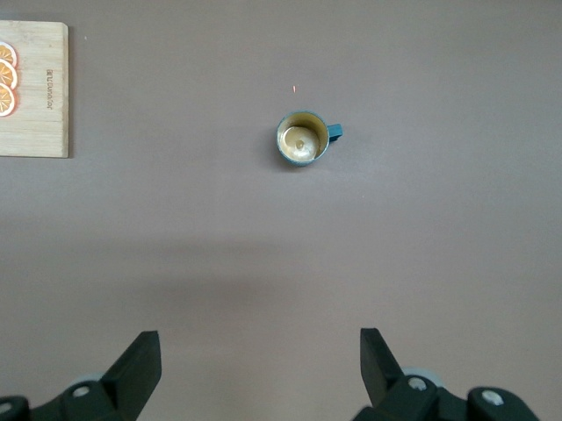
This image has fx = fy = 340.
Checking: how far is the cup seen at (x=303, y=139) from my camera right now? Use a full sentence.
The cup seen at (x=303, y=139) has a depth from the camera of 24 inches.
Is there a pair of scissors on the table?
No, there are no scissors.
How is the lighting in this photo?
The lighting is soft and somewhat dim, with faint shadows on the grey surface.
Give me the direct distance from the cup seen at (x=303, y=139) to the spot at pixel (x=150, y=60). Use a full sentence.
The Euclidean distance from the cup seen at (x=303, y=139) to the spot at pixel (x=150, y=60) measures 12 inches.
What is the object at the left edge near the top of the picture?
It is a light wooden board with orange slices pictured on it.
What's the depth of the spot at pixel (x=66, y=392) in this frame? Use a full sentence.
The camera sees the spot at pixel (x=66, y=392) at a depth of 4 inches.
